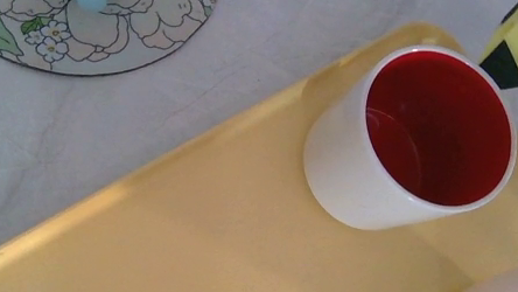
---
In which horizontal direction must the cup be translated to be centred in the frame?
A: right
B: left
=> B
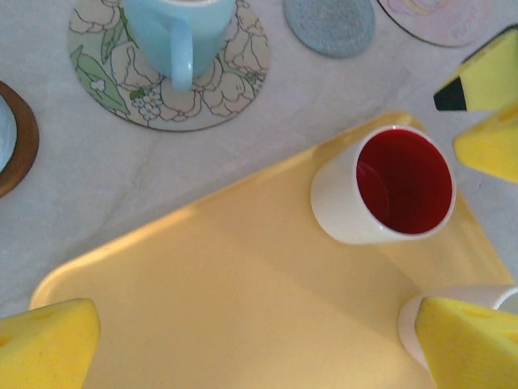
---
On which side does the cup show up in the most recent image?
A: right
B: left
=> A
